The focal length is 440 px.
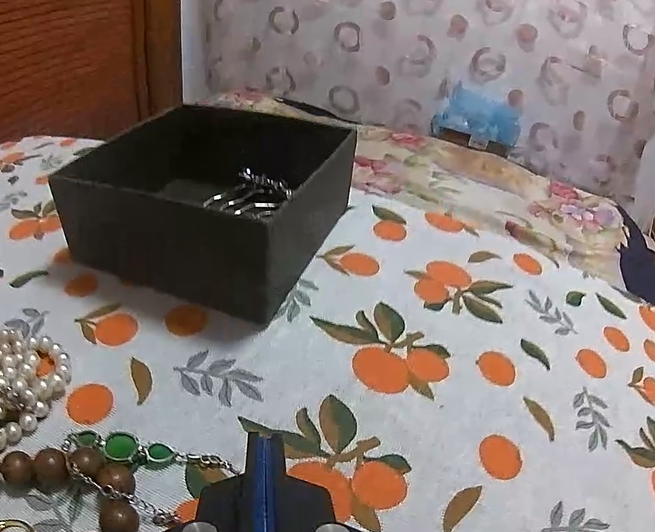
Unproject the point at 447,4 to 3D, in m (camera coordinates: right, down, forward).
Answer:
(0.563, -1.170, 1.640)

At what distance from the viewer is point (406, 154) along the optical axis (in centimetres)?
122.7

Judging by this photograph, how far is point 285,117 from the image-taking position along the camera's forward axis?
0.885 ft

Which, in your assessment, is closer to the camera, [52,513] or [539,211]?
[52,513]

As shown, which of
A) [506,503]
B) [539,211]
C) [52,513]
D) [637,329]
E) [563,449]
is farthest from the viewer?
[539,211]

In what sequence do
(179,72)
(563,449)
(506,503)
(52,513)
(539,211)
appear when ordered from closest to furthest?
(52,513)
(506,503)
(563,449)
(539,211)
(179,72)

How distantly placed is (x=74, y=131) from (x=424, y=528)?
4.017ft

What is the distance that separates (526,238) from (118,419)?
0.95 metres

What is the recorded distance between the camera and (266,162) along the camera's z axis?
0.935ft

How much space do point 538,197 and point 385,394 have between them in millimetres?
1158

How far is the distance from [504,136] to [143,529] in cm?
195.7

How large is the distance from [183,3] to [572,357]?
7.746 feet

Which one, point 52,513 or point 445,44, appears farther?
point 445,44

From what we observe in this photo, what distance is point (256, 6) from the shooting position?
1.88 m

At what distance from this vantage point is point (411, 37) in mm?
1775

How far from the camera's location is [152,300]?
0.670 feet

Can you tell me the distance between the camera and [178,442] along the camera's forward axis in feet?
0.48

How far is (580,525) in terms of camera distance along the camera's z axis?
0.13 metres

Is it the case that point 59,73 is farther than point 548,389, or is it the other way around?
point 59,73

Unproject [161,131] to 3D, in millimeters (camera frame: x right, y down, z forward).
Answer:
(-107, -94, 271)

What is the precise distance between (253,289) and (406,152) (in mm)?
1140

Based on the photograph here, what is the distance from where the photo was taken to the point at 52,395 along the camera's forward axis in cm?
15.1

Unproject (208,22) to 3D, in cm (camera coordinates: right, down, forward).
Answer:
(-55.9, -130.6, 198.5)
